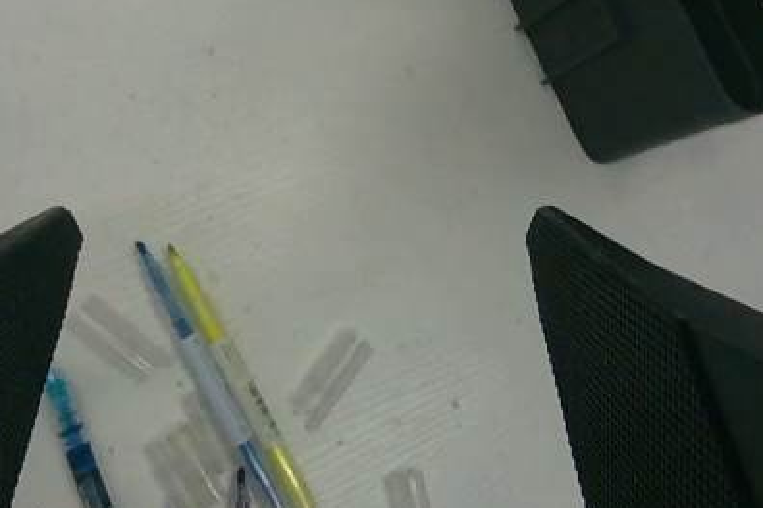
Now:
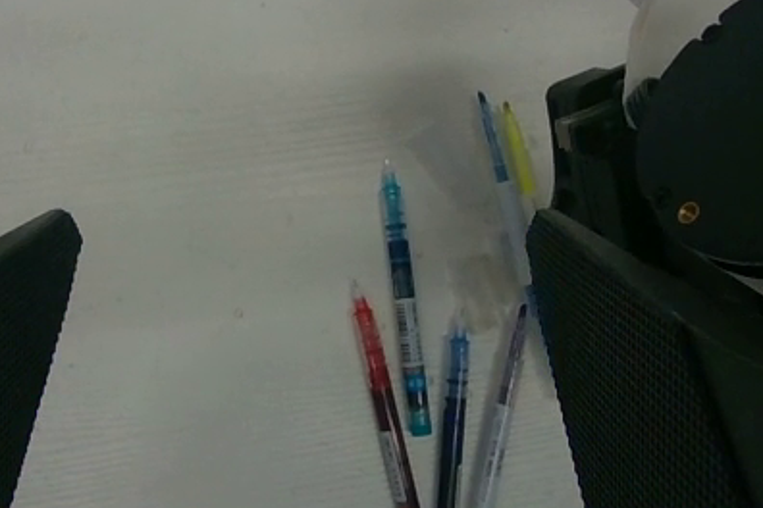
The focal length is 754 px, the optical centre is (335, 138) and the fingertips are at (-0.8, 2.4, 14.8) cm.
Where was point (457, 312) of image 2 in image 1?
[167, 502]
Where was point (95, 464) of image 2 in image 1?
out of view
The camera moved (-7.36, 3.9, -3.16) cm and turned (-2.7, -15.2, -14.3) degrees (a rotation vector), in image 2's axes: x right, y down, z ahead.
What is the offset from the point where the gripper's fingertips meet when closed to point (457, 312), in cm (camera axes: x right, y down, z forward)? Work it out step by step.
Same point in image 1: (167, 502)
Lens distortion: small
Corrected for the turn = (167, 502) rotated by (2.7, 15.2, 14.3) degrees = (294, 422)
Disparity in x = 294 − 457 = -163 px
Pixels from centre = 294 − 335 = -41 px
Depth = (focal length × move right − pixels from centre × move ahead) / disparity = (754 × (-7.36) − (-41) × (-3.16)) / (-163) = (-5549.44 − 129.56) / (-163) = -5679 / (-163) = 34.8 cm
Right of the camera = (x − centre x) × depth / focal length = (457 − 335) × 34.8 / 754 = 5.6 cm
Down from the camera = (y − centre y) × depth / focal length = (312 − 138) × 34.8 / 754 = 8.0 cm
From the fingertips = (right, down, depth) − fingertips = (5.6, 8.0, 34.8) − (-0.8, 2.4, 14.8) = (6.4, 5.6, 20.0) cm
If I closed now, would that point be between the fingertips? no
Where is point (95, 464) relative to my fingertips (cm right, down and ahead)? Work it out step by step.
Same point in image 1: out of view, so can't triangulate
Depth ≈ 31.3 cm
Right of the camera ≈ -10.1 cm
Down from the camera ≈ 13.7 cm
From the fingertips = (right, down, depth) − fingertips = (-10.1, 13.7, 31.3) − (-0.8, 2.4, 14.8) = (-9.3, 11.3, 16.5) cm
If I closed now, would that point be between the fingertips? no
